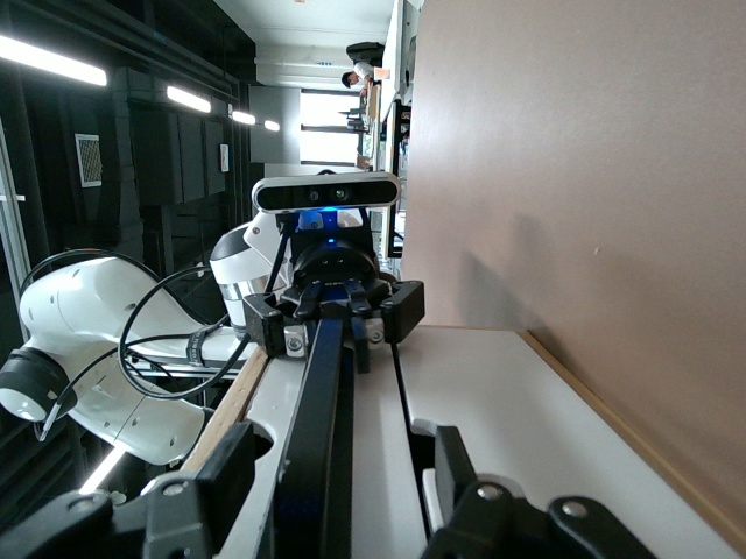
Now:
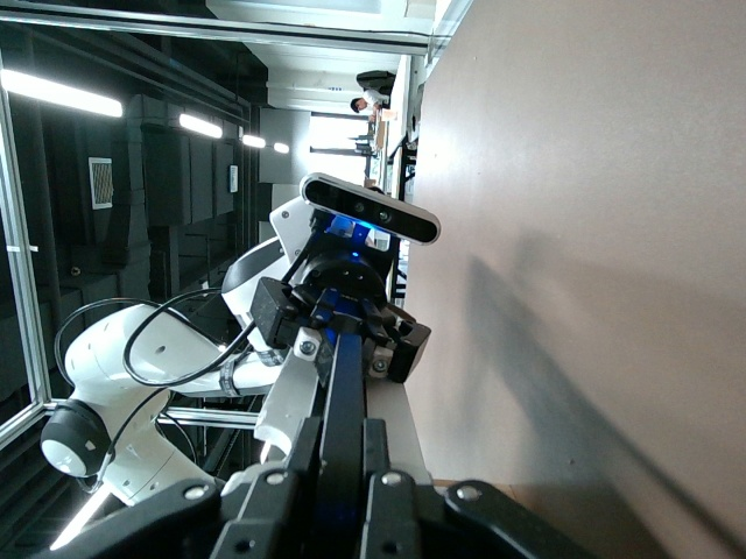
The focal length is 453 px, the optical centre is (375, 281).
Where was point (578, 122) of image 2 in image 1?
out of view
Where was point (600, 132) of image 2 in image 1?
out of view
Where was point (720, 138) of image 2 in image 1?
out of view
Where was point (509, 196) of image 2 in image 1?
[519, 40]
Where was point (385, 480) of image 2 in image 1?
on the gripper
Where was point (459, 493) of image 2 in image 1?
on the gripper
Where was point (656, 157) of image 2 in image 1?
out of view
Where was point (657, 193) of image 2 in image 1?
out of view
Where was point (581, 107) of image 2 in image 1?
out of view
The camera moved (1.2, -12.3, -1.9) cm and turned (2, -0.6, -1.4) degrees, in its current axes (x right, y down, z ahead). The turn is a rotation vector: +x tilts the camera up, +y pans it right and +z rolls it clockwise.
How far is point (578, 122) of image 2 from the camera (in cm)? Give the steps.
Same point in image 1: out of view, so can't triangulate
Depth: about 30.6 cm
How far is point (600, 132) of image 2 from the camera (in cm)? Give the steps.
Same point in image 1: out of view, so can't triangulate
Depth: about 27.6 cm
